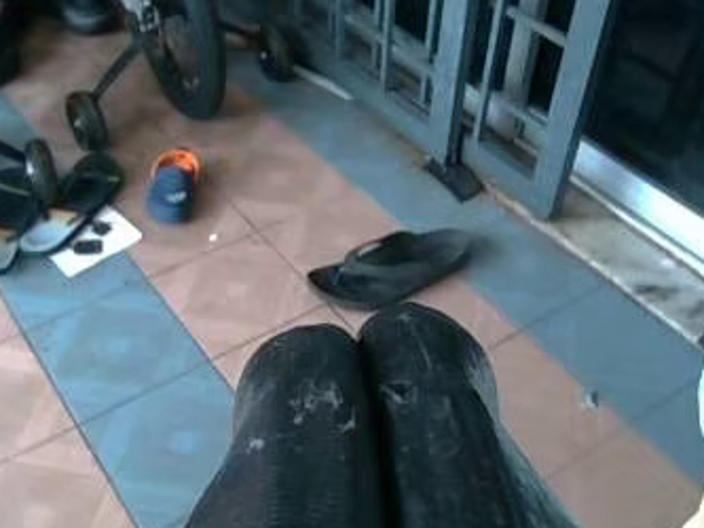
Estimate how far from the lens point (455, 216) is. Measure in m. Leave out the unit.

1.30

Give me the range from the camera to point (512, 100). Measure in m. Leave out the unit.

1.28

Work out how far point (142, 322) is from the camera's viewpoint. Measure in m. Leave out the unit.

1.14

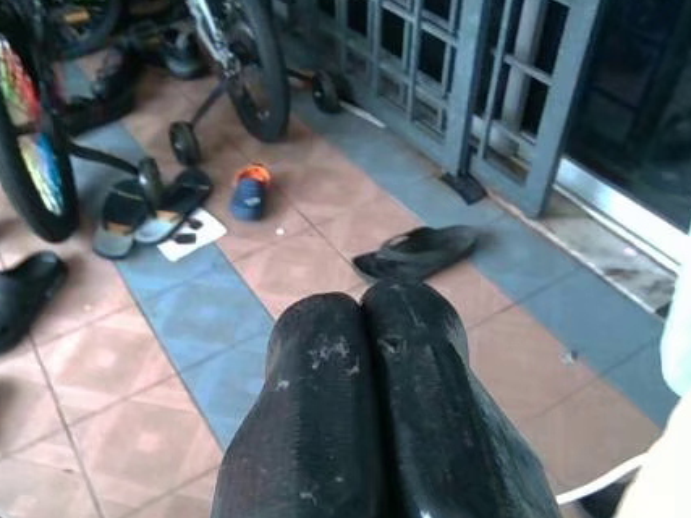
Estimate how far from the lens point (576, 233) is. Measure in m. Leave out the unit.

1.23

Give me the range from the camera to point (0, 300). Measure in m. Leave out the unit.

1.06

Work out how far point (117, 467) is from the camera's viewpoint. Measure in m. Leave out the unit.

0.93

